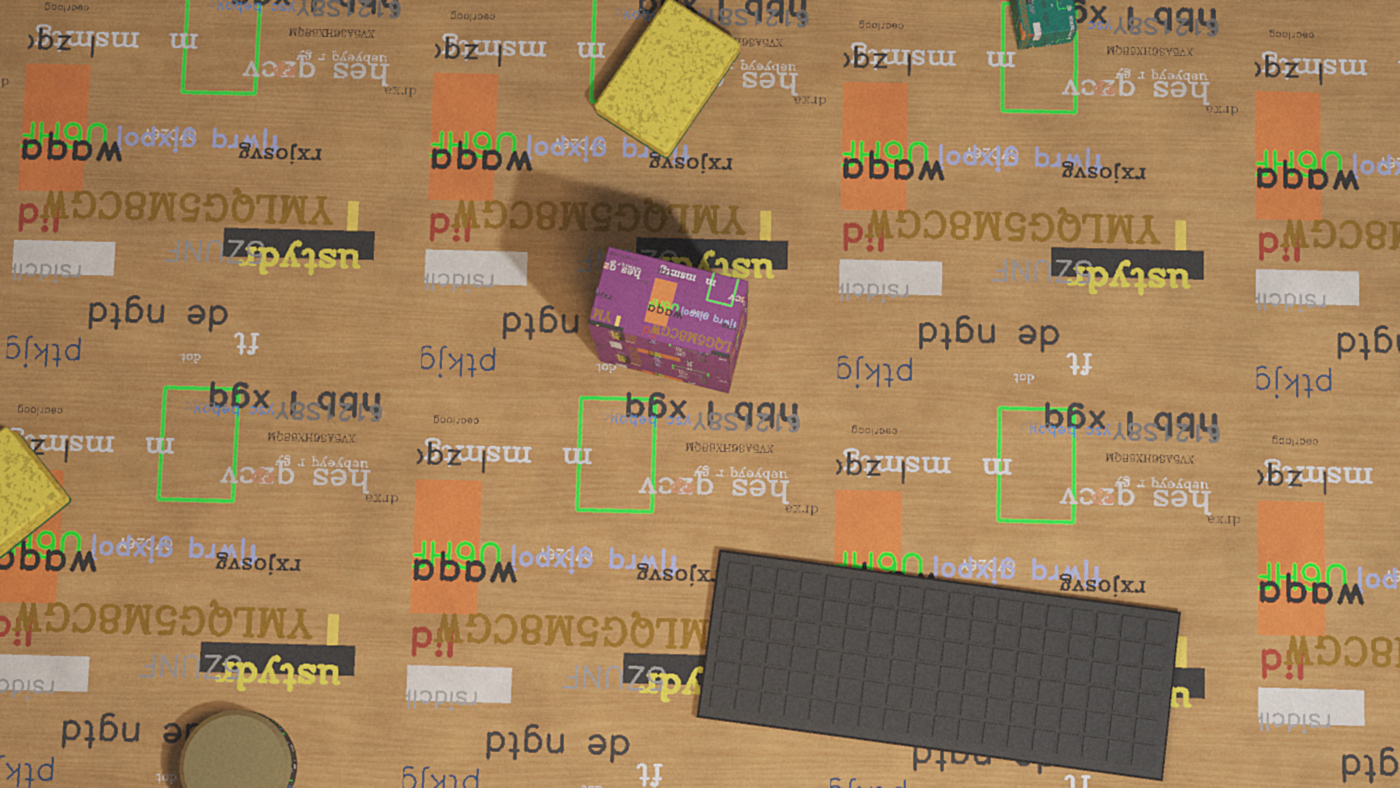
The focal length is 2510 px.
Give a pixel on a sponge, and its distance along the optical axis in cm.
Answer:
(667, 78), 198.3 cm

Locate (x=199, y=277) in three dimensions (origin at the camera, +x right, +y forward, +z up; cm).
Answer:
(-39.6, 198.9, 9.2)

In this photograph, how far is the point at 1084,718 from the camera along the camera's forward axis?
1915mm

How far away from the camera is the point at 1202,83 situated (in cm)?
200.2

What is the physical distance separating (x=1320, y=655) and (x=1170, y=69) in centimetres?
47.7

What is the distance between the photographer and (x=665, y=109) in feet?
6.492

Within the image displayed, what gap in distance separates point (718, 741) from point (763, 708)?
0.150ft

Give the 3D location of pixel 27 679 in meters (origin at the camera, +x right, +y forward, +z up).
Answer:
(-0.520, 1.944, -0.221)

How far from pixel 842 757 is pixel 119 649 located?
22.26 inches

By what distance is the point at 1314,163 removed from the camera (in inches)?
78.41

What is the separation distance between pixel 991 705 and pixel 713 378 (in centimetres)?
32.7

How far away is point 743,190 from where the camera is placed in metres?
1.994

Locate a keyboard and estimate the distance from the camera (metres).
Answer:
(940, 665), 1.922 metres

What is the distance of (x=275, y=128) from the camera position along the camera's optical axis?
6.583 ft

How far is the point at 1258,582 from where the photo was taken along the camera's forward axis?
6.374 ft

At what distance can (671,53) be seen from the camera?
78.17 inches
